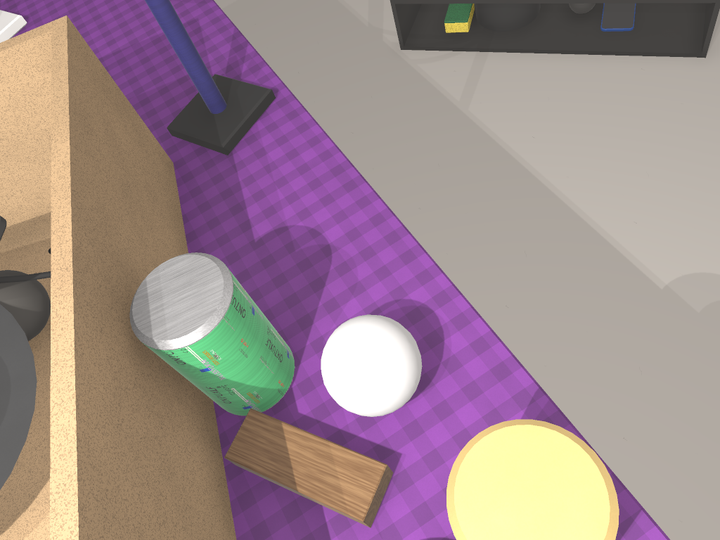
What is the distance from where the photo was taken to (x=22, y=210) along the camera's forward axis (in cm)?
58.7

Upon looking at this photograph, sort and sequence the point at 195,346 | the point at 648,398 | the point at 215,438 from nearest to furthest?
the point at 195,346 < the point at 215,438 < the point at 648,398

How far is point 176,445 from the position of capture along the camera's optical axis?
0.365 m

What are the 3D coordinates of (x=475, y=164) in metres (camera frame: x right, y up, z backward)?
(0.262, 0.238, -1.385)

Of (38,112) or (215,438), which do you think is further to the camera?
(38,112)

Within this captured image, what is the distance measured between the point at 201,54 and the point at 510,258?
757mm

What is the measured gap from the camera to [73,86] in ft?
1.403

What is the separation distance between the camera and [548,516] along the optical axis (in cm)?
26.4

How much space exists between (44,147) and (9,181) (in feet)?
0.169

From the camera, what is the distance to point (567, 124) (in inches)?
54.49

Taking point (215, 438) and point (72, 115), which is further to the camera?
point (215, 438)

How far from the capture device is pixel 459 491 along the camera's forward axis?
278mm

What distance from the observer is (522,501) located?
269 mm

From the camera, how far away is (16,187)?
56.4 centimetres

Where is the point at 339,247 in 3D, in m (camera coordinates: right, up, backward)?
(-0.017, 0.019, -0.506)

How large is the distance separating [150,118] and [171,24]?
15.3cm

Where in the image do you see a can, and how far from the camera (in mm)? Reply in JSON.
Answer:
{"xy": [212, 333], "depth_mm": 349}

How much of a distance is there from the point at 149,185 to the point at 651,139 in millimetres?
1150
